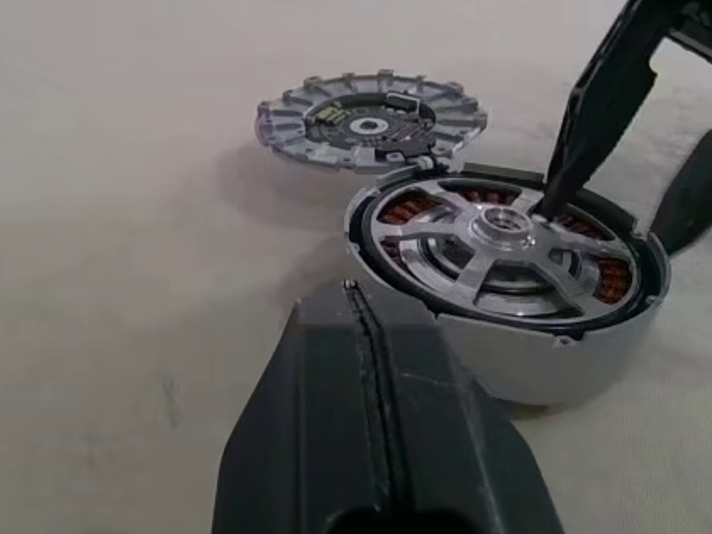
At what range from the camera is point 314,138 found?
0.902ft

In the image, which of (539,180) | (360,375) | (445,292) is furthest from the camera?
(539,180)

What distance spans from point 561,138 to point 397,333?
159 millimetres

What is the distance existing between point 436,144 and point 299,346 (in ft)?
0.688

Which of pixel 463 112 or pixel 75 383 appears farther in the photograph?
pixel 463 112

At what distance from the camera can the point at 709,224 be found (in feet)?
0.714

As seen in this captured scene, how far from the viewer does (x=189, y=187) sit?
27.8cm

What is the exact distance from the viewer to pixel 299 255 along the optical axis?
24.5 centimetres

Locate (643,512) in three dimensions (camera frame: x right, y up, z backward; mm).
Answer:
(68, -58, -165)

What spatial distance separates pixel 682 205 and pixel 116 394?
186mm

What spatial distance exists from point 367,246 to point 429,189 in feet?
0.167

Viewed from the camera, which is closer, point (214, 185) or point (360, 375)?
point (360, 375)

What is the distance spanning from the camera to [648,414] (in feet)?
0.629

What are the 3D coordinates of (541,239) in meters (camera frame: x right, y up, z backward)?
(0.056, 0.008, -0.208)

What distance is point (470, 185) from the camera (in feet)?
0.771

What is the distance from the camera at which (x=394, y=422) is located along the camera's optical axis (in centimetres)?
6.4

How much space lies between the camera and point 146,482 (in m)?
0.162

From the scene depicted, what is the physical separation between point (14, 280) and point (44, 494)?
93mm

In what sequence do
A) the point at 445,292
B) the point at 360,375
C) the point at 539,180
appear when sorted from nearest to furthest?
the point at 360,375
the point at 445,292
the point at 539,180

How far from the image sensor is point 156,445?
0.563 feet

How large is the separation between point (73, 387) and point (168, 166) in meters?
0.133

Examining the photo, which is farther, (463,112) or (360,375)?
(463,112)

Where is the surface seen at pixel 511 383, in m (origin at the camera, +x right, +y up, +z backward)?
(0.040, -0.031, -0.180)
